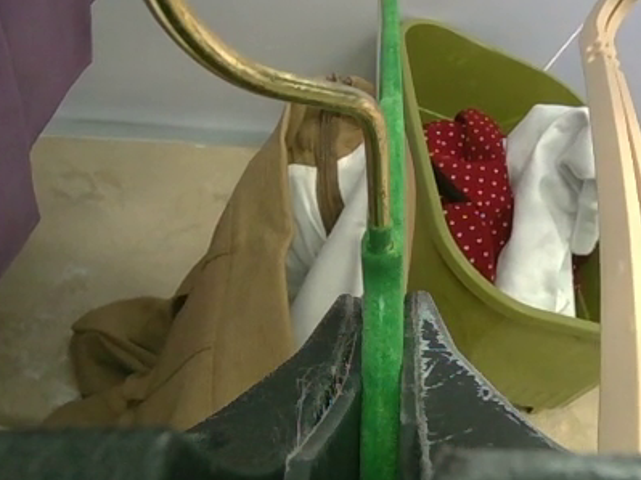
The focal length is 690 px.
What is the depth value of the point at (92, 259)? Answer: Around 57.0 cm
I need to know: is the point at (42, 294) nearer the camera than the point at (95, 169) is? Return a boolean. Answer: True
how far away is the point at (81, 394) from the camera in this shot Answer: Around 49.9 cm
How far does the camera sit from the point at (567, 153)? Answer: Around 58.2 cm
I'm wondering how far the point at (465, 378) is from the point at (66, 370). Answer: Around 45.8 cm
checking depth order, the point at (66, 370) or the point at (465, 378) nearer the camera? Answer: The point at (465, 378)
